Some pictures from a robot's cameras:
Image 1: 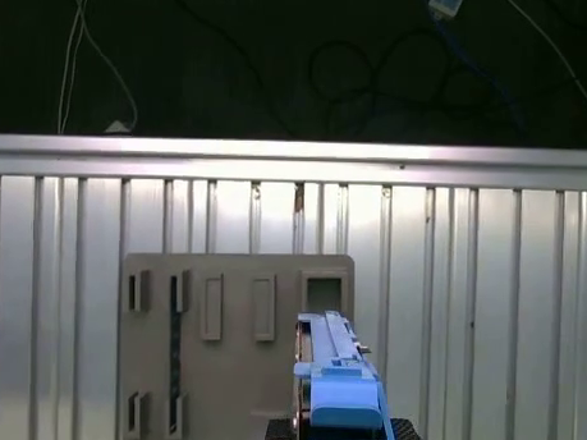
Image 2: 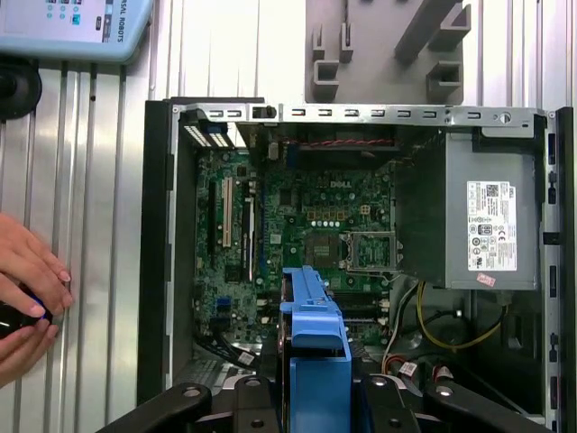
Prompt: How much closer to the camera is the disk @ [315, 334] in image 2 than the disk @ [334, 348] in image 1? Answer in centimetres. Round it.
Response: 5 centimetres.

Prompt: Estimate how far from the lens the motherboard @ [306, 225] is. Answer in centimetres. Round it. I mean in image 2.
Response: Around 45 centimetres.

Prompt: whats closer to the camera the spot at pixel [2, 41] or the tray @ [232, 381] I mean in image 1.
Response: The tray @ [232, 381].

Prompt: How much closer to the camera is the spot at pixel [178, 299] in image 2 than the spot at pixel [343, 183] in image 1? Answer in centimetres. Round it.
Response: 14 centimetres.

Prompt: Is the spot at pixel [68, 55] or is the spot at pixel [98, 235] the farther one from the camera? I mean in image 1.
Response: The spot at pixel [68, 55].

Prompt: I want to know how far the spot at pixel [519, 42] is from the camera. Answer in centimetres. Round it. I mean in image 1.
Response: Around 131 centimetres.

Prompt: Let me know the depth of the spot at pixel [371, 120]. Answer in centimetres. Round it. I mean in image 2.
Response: Around 30 centimetres.

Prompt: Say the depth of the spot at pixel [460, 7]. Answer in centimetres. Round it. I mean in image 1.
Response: Around 132 centimetres.

